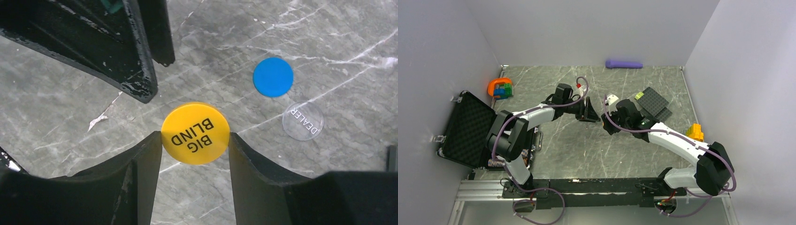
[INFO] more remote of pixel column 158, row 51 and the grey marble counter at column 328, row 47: the grey marble counter at column 328, row 47
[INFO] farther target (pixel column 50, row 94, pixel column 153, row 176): pixel column 50, row 94
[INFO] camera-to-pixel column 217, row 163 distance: 26.7 cm
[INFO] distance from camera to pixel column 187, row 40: 26.7 cm
